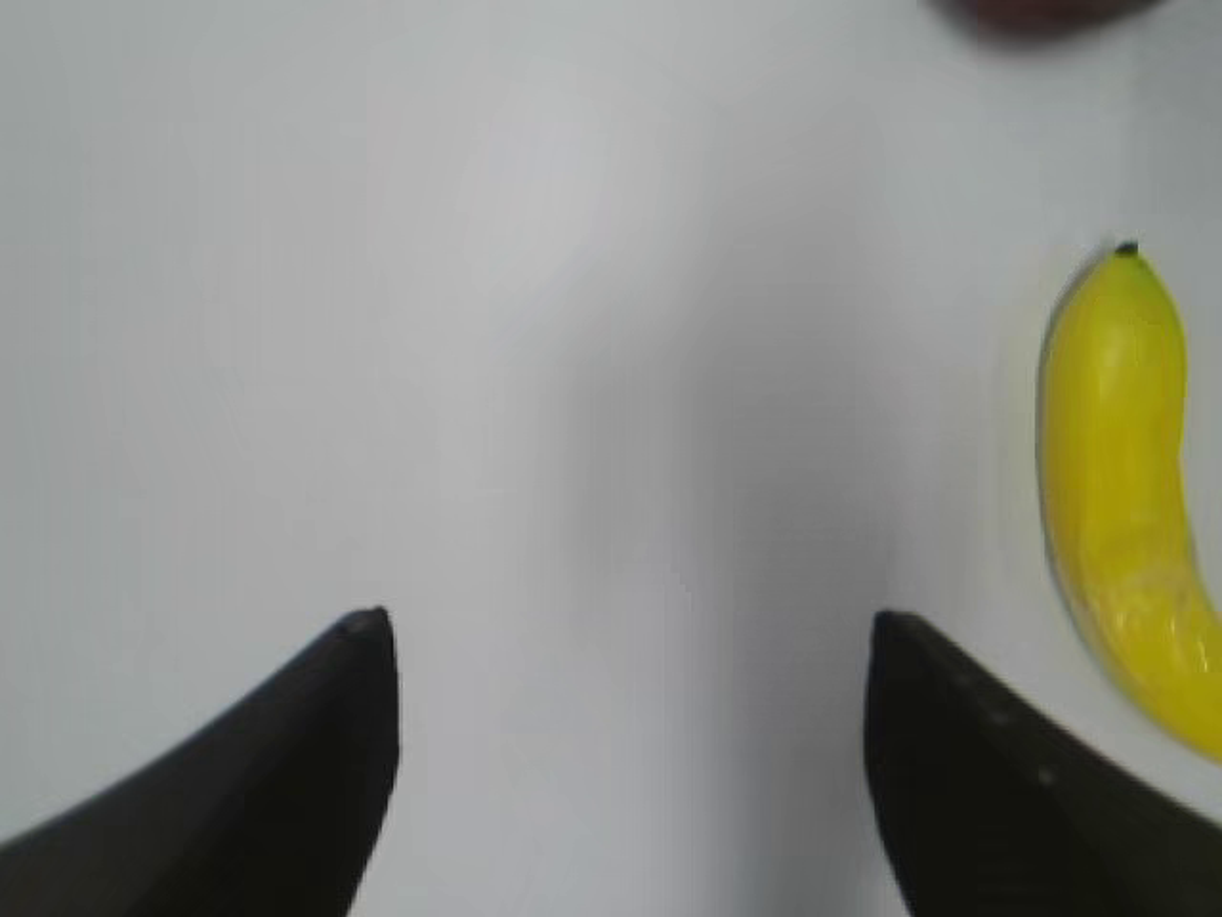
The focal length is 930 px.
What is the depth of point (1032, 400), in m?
0.285
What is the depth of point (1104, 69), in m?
0.262
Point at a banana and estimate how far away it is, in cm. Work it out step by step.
Pixel: (1127, 497)
Opposite edges: (1093, 263), (1151, 720)
Apparent size = √((1151 - 1093)² + (720 - 263)²) = 461 px
True size ≈ 13.6 cm
Depth = focal length × true size / apparent size = 930 × 13.6 / 461 = 27.4 cm
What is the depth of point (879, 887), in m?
0.323
